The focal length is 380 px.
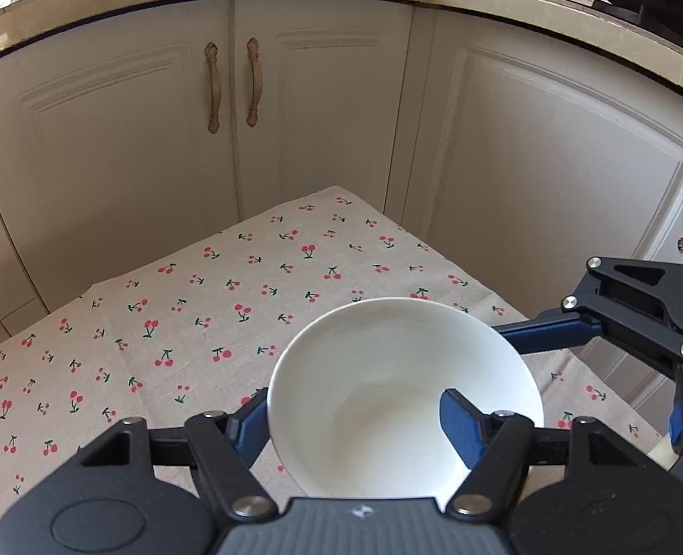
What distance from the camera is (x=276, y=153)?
0.626 meters

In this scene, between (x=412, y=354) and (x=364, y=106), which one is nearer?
(x=412, y=354)

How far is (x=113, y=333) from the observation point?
9.98 inches

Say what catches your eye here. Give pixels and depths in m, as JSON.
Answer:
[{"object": "white bowl", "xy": [396, 371], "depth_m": 0.181}, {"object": "cherry-print tablecloth", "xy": [165, 321], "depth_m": 0.269}]

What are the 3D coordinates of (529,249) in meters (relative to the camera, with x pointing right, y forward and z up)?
(0.357, 0.653, 0.059)

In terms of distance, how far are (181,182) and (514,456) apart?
582mm

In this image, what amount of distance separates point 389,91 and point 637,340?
0.715 meters

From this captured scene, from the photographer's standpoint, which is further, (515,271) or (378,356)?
(515,271)

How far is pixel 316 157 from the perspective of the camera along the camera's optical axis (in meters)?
0.693

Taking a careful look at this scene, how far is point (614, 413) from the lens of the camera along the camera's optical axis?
0.215 metres

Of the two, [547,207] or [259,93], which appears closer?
[259,93]

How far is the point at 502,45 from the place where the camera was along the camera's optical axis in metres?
0.510

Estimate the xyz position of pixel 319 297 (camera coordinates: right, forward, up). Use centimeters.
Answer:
(-1.7, 29.5, -1.6)

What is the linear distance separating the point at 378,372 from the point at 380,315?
29mm

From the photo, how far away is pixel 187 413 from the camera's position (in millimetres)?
214

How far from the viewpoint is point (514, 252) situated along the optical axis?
68.4cm

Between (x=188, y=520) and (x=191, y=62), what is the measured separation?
1.800ft

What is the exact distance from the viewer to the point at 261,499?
59 mm
